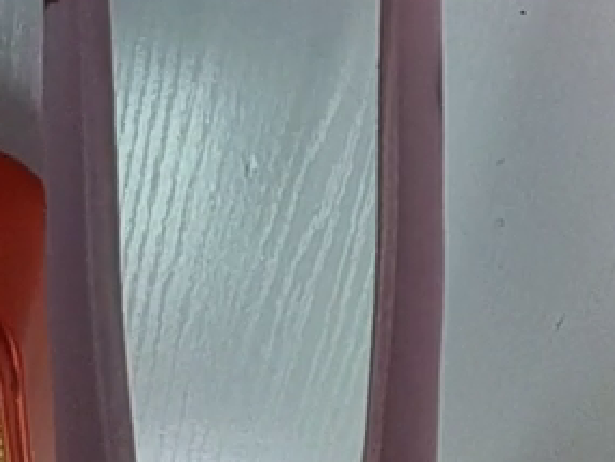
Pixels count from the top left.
Prompt: Which one is less deep in the scene, point x=268, y=260 or point x=145, y=432? Reply in plain English.
Response: Should be point x=268, y=260.

Prompt: Which one is less deep in the scene, point x=452, y=76 or point x=605, y=335? Reply in plain English.
Response: Should be point x=452, y=76.

Prompt: Which one is less deep in the scene, point x=195, y=201 or point x=579, y=311? Reply in plain English.
Response: Should be point x=195, y=201.

Prompt: From where this photo was taken, how far away is point x=283, y=294? Give it in inches. Round it. Reply in plain English.
Response: Close to 8 inches.

Prompt: Estimate, in the real 3D scene, the distance from point x=195, y=201 to point x=605, y=335. Give it in inches. Round it. Reply in plain English.
Response: Just about 5 inches.

Prompt: How far is point x=268, y=260 located from point x=145, y=432? Give it in inches. Round it. Reply in plain English.
Response: Close to 3 inches.

